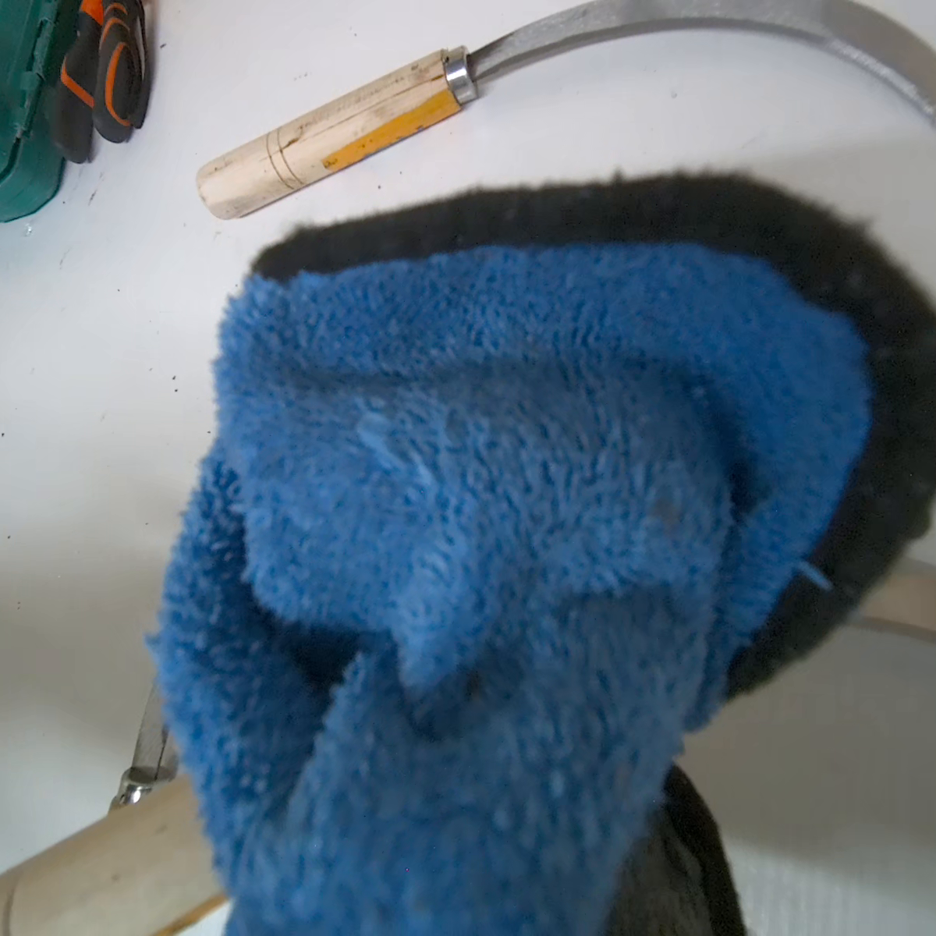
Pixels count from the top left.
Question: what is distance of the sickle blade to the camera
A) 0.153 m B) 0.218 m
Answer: B

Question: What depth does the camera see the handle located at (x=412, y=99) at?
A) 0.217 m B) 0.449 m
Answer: A

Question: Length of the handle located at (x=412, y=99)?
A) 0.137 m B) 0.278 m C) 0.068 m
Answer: A

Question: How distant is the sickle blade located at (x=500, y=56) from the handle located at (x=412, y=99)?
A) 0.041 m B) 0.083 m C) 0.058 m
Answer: A

